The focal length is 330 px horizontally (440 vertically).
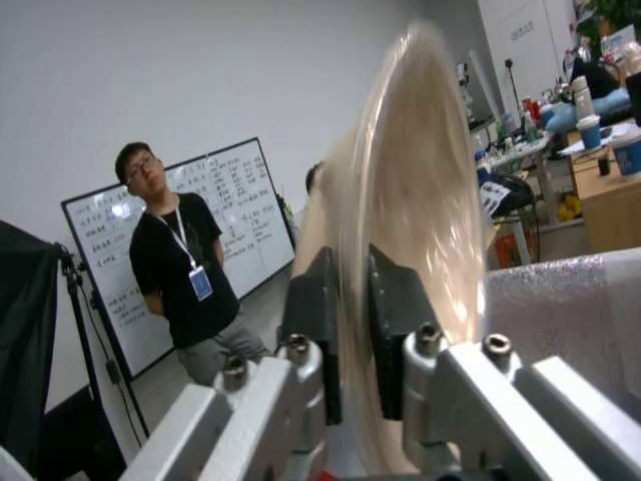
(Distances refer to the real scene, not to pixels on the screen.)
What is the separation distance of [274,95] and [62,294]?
2131 millimetres

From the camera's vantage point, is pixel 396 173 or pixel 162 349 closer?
pixel 396 173

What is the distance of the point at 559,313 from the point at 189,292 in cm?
156.9

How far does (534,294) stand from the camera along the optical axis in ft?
1.02

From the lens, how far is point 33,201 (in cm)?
188.2

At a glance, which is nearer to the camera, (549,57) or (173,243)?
(173,243)

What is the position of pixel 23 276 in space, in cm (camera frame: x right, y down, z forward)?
(-78.6, 6.3, 85.0)

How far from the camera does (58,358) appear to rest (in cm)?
193.1

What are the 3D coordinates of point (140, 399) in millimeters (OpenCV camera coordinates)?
(-1143, 740, 2047)

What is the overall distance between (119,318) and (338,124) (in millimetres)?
2666

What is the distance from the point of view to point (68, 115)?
80.91 inches

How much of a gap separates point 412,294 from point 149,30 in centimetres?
298.6

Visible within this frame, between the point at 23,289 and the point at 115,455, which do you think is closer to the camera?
the point at 23,289

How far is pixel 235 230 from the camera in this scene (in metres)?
2.58

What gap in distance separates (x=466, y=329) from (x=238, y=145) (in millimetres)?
2724

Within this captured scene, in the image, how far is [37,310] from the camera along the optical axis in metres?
0.85

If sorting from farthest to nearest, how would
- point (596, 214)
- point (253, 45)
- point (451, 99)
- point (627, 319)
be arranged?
point (253, 45), point (596, 214), point (627, 319), point (451, 99)

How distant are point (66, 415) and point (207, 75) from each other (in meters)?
2.08

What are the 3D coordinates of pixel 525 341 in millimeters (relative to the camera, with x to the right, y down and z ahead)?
(197, 70, 311)

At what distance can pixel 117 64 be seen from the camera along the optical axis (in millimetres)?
2286

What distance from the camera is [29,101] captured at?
1937mm

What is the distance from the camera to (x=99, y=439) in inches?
73.70

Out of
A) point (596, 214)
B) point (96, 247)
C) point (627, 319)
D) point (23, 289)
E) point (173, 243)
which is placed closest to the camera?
point (627, 319)
